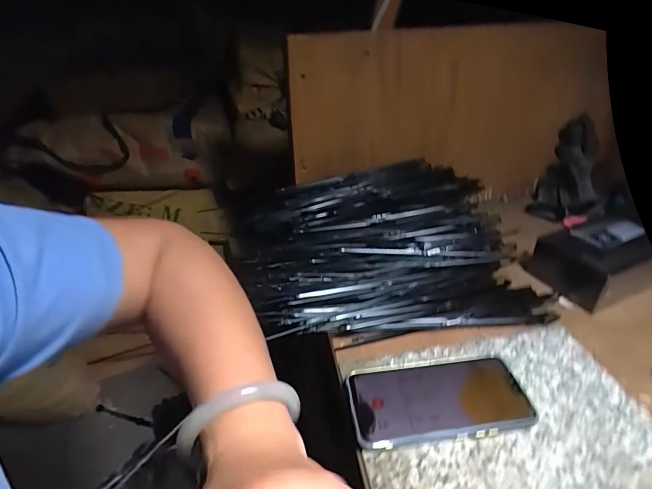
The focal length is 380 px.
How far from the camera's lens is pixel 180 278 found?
11.79 inches

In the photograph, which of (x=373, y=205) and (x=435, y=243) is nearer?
(x=435, y=243)

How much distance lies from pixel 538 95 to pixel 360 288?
505 millimetres

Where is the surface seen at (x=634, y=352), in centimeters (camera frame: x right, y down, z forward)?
(34.8, 12.2, 43.0)

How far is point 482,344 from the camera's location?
1.340 feet

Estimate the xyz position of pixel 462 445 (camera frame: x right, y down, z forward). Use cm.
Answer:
(11.3, 16.7, 31.7)

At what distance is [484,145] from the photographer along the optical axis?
735 mm

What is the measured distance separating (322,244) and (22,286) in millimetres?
349

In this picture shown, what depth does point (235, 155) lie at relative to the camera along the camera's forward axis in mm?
1088

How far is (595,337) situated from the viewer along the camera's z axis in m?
0.45

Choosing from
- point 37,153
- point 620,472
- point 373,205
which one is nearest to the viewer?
point 620,472

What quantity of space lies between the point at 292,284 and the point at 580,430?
1.052 feet

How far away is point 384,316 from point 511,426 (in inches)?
6.86

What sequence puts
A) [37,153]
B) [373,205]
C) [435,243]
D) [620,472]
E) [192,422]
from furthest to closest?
[37,153]
[373,205]
[435,243]
[620,472]
[192,422]

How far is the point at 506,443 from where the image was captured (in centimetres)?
31.8

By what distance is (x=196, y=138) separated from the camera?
102.6 centimetres

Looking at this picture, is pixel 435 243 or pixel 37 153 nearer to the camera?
pixel 435 243

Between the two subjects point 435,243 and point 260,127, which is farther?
point 260,127

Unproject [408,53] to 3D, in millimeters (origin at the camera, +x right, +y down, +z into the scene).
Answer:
(116, -270, 539)

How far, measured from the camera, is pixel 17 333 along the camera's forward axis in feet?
0.66

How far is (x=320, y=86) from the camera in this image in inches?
23.65

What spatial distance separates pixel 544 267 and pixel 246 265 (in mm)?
426

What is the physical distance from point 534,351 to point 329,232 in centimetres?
28.0
